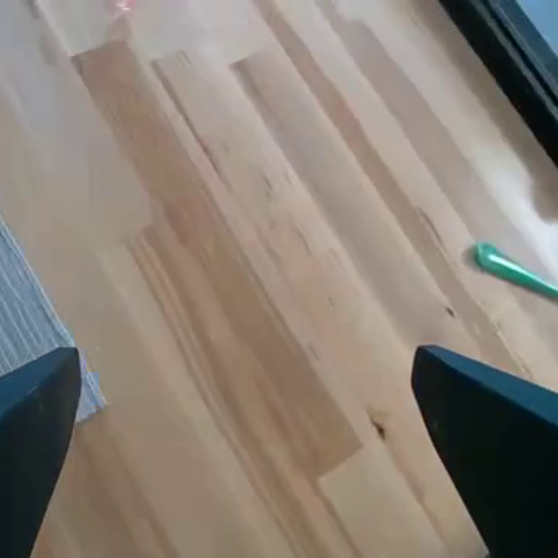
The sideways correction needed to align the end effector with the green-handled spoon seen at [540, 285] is 0.211 metres right.
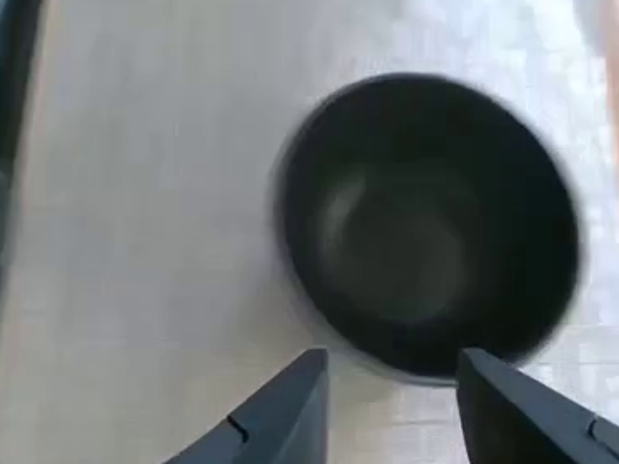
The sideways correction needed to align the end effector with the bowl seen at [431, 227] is 0.035 metres right.
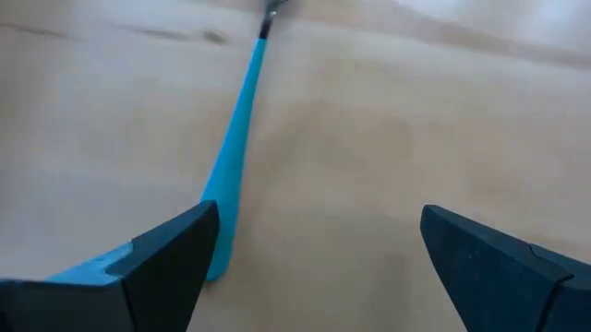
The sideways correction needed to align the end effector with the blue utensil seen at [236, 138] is 0.034 metres left.
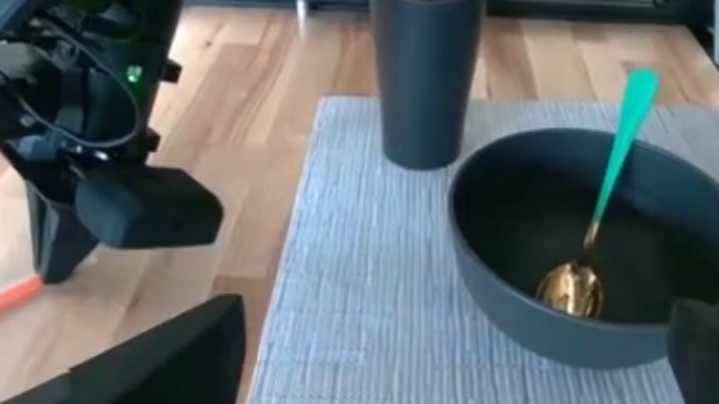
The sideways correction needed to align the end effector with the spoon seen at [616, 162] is 0.101 metres right.
